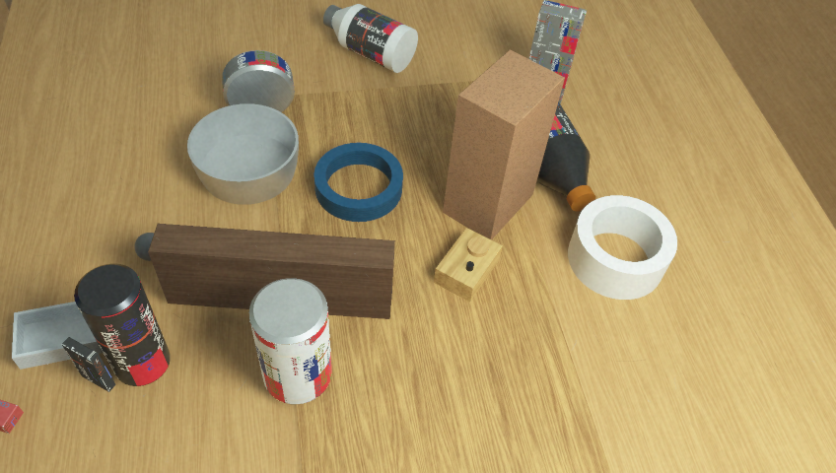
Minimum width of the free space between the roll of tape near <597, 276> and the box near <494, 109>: 6.8 cm
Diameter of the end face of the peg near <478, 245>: 2.3 cm
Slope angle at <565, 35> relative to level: 90°
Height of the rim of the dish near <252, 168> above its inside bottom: 4.2 cm
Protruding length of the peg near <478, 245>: 0.6 cm
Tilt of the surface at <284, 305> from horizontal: 0°
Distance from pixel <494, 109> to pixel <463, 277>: 17.8 cm
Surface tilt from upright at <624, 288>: 0°
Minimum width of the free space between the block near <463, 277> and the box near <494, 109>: 1.6 cm
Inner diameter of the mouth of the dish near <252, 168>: 11.8 cm
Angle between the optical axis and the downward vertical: 38°
